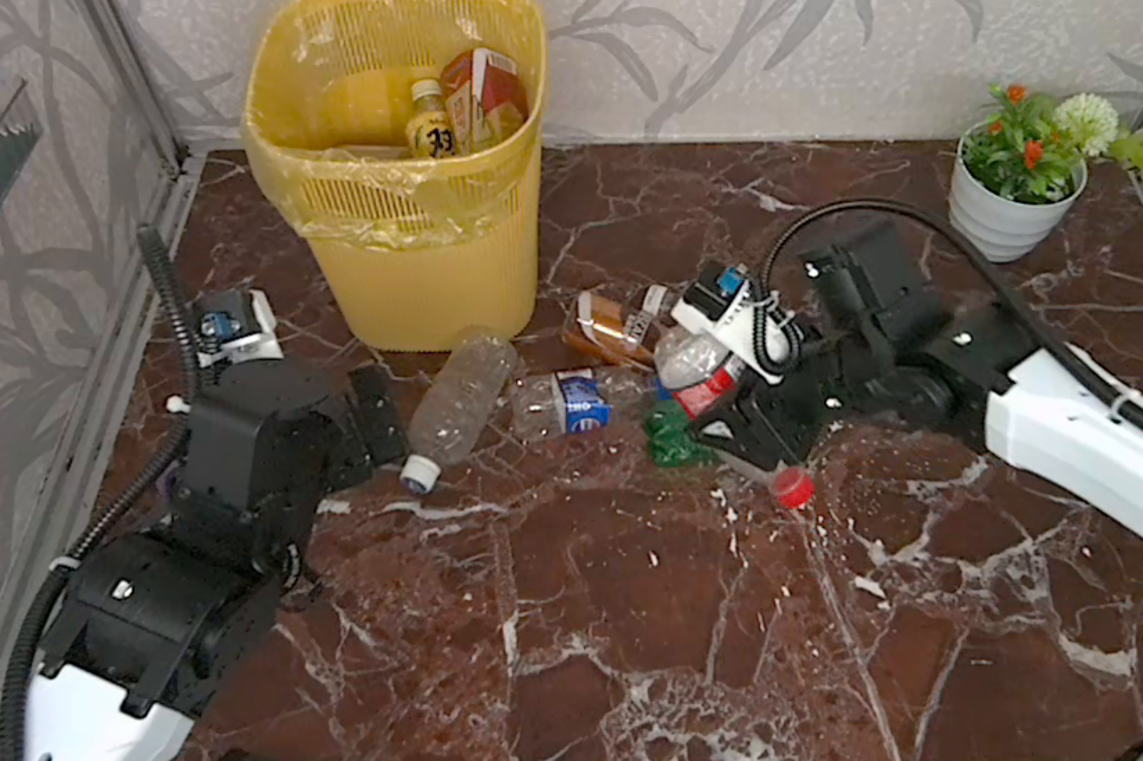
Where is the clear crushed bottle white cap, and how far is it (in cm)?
(462, 404), 95.1 cm
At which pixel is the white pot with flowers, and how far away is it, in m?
(1017, 172), 1.052 m
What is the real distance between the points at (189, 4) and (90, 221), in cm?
25.9
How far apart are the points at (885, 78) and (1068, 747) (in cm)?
71.6
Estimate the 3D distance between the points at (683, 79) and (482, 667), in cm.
67.8
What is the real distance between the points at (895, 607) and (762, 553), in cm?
12.1
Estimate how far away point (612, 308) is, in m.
1.007
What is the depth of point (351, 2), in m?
0.964
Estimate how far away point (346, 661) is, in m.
0.857
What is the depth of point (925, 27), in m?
1.153
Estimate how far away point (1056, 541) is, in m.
0.917
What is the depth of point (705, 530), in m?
0.928
